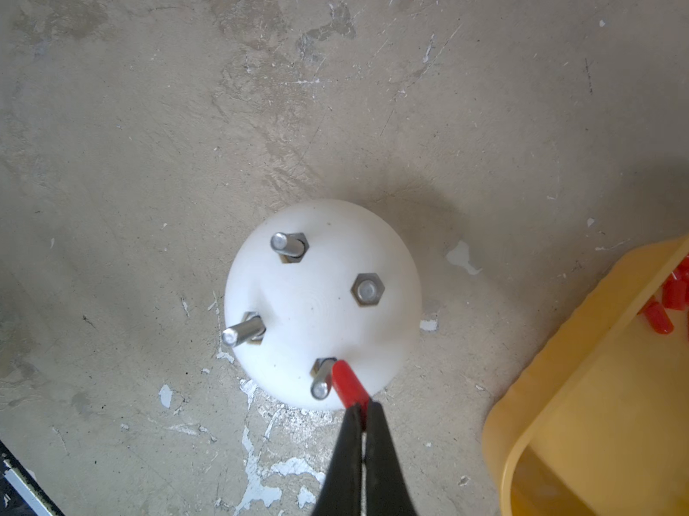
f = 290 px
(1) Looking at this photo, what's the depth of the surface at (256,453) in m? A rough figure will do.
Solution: 0.25
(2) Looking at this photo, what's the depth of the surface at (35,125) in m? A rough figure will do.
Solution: 0.28
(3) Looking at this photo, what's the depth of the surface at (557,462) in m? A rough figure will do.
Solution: 0.22
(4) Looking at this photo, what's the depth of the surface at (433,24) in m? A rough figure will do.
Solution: 0.25
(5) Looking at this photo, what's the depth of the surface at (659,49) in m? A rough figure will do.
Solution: 0.24
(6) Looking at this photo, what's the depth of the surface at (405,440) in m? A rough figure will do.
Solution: 0.24
